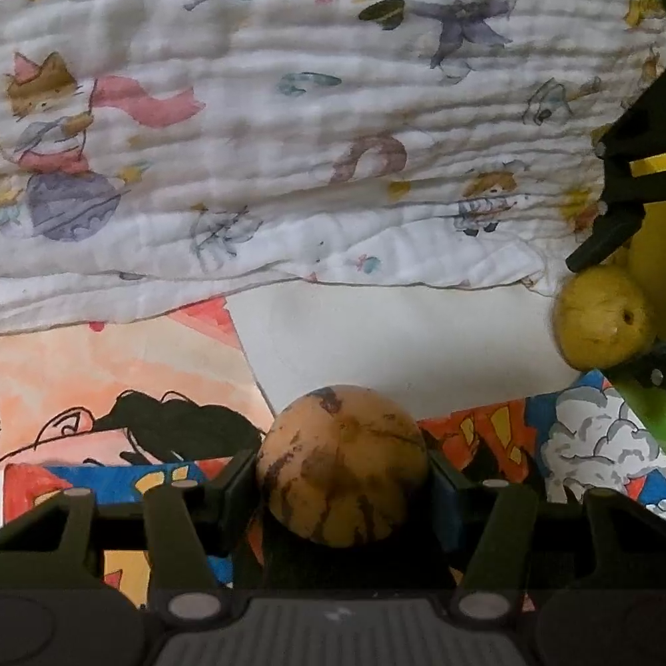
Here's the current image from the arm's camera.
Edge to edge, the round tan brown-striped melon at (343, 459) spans 0.045 meters.
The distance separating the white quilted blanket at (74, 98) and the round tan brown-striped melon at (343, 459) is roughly 0.152 meters.
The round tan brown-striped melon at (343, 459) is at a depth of 0.131 meters.
